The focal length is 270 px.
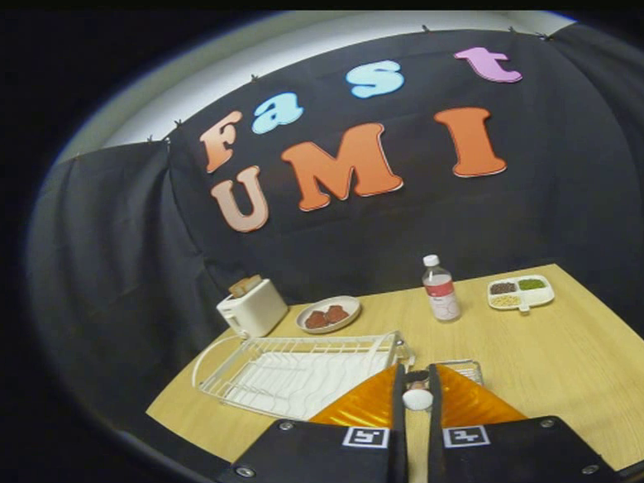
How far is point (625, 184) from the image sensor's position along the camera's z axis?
0.377 meters

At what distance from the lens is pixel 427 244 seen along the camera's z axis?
719mm

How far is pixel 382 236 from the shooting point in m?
0.769

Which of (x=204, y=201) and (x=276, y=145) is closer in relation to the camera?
(x=276, y=145)

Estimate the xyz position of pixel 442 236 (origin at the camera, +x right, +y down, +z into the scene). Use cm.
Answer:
(32.9, -2.2, 69.5)

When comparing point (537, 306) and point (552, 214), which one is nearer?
point (537, 306)

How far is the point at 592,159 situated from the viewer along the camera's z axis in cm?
42.8

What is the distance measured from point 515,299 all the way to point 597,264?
370 mm

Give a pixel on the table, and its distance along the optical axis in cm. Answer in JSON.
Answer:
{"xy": [575, 363], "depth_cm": 24.5}

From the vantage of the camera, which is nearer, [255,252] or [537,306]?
[537,306]

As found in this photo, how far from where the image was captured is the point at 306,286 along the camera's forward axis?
947 mm

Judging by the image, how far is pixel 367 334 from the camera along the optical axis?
1.969ft

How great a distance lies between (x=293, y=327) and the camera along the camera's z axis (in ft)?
2.522

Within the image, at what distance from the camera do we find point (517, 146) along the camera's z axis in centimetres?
53.9

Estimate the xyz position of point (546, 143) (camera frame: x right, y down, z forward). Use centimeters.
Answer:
(55.3, -33.6, 49.7)

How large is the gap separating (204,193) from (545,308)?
1210 mm

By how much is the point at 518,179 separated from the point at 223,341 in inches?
41.96

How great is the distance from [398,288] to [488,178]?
458 millimetres
